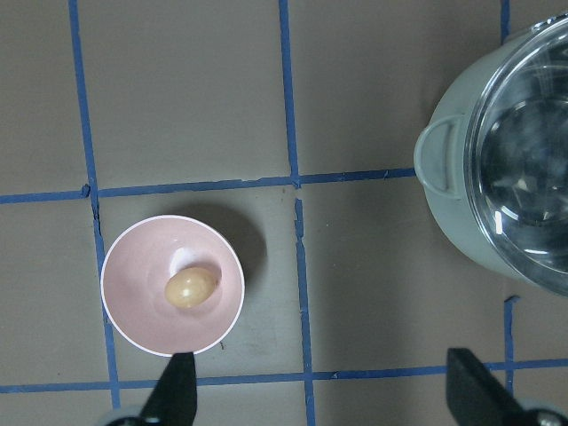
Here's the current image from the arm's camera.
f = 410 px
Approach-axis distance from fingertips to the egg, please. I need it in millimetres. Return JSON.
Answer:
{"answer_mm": 287}
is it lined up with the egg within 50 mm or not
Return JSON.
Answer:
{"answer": false}
